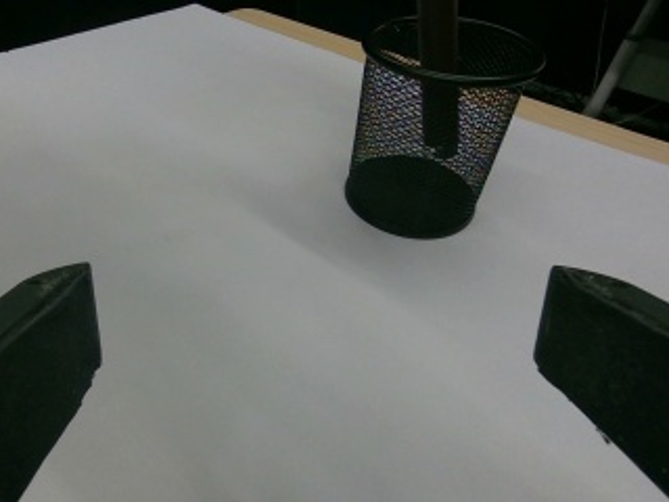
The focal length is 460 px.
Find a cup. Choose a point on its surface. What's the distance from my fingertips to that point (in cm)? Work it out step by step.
Where the fingertips would meet: at (310, 285), depth ≈ 11.2 cm
Cup: at (433, 116), depth ≈ 21.7 cm
Ahead = object depth − fingertip depth = 21.7 − 11.2 = 10.5 cm
Right of the fingertips ≈ 6.8 cm
Down from the fingertips ≈ -7.4 cm
Distance = √(ahead² + right² + down²) = √(10.5² + 6.8² + (-7.4)²) = 14.5 cm
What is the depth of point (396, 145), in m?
0.236
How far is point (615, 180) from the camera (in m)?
0.315
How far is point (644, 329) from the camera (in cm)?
6.6
